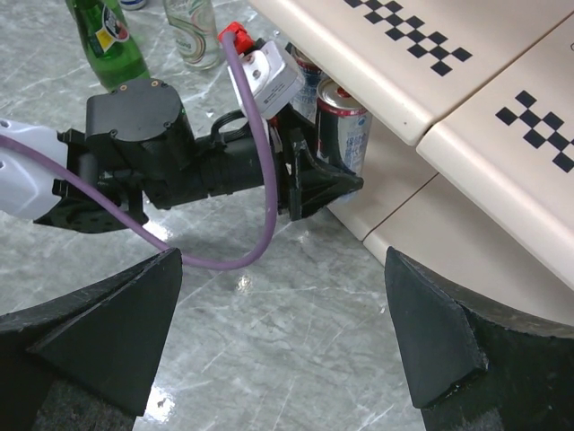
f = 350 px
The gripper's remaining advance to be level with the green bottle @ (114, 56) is 355 millimeters.
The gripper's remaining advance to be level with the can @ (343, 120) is 179 millimeters.
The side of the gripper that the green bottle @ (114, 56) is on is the left.
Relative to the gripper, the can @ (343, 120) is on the right.
